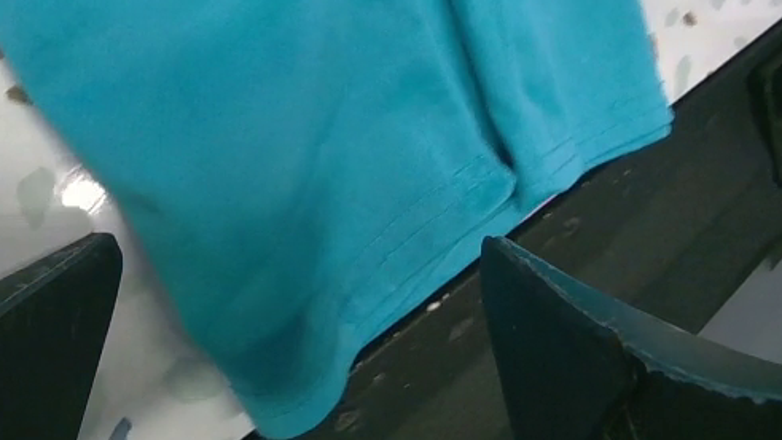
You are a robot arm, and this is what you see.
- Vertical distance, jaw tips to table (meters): 0.03
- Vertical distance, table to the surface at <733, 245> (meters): 0.00
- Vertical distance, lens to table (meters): 0.16
